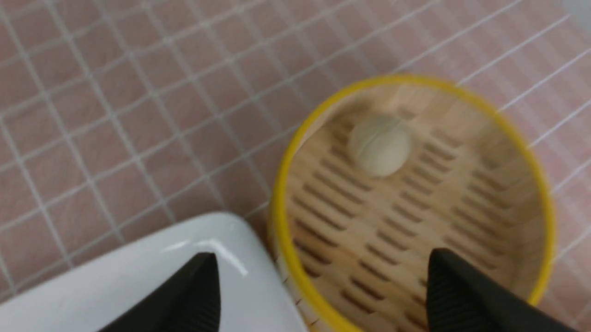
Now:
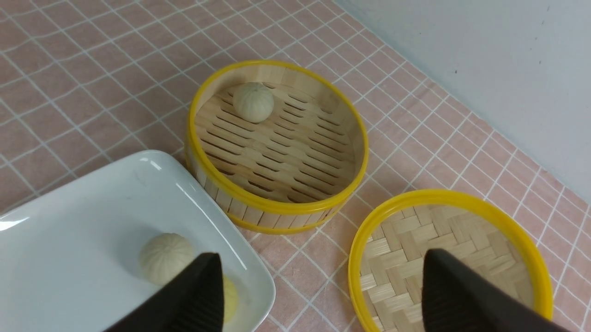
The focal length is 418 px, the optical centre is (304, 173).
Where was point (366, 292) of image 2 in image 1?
out of view
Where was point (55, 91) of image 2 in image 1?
[120, 99]
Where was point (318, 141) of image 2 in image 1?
[468, 210]
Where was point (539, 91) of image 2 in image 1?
out of view
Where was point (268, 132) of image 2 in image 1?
[392, 193]
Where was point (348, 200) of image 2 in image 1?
hidden
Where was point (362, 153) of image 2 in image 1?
[545, 250]
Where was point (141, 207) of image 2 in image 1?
hidden
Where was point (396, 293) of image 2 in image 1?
out of view
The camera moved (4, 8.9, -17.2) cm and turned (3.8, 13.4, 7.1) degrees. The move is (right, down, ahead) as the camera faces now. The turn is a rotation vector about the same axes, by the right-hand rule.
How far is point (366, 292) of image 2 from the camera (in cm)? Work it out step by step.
Match in image 1: out of view, so can't triangulate
Depth: about 49.1 cm
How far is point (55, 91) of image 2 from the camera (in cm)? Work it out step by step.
Match in image 1: (120, 99)
Lens distortion: small
Corrected for the turn = (120, 99) rotated by (-3.8, -13.4, -7.1) degrees = (-18, 152)
Shift in x = -18 - 55 = -73 px
Pixels from centre = -18 - 304 = -322 px
Depth = (focal length * move right - pixels from centre * move ahead) / shift = (418 * 4 - (-322) * (-17.2)) / (-73) = (1672 - 5538.4) / (-73) = -3866.4 / (-73) = 53.0 cm
